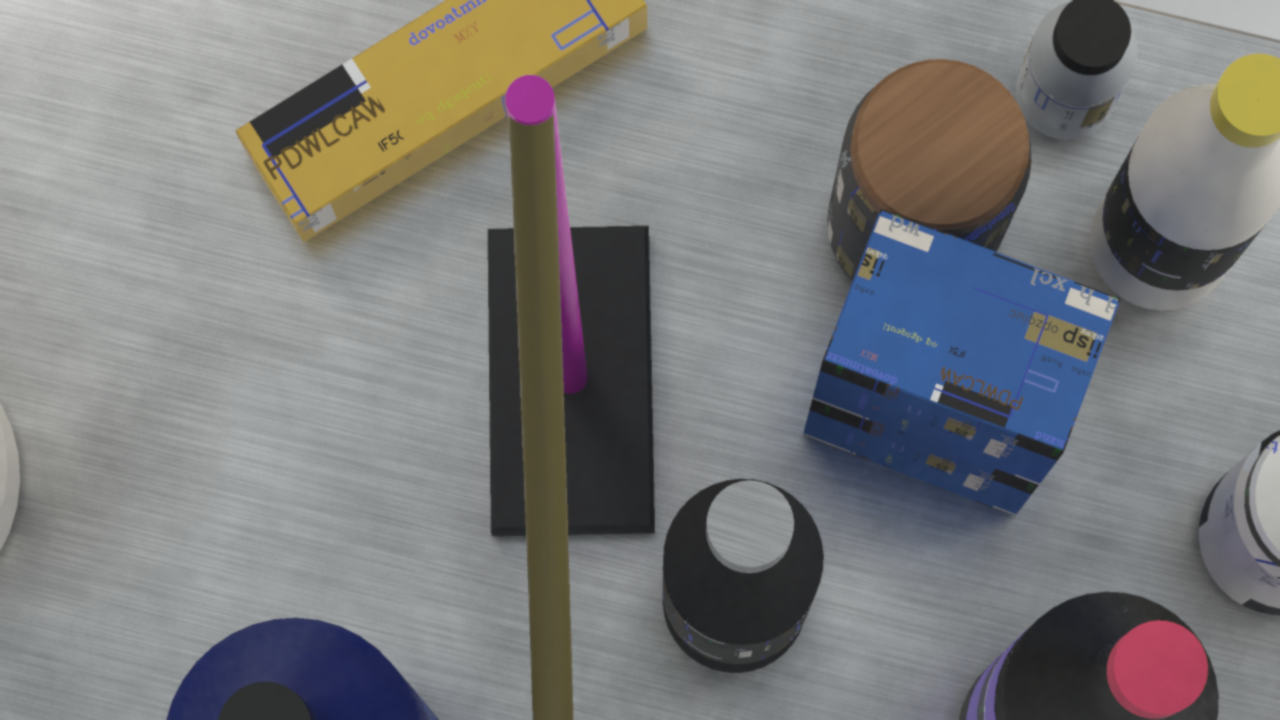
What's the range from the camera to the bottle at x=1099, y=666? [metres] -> 1.08
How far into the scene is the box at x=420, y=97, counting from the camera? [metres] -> 1.35
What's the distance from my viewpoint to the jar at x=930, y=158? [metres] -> 1.24
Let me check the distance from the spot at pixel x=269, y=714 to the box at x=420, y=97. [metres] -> 0.39
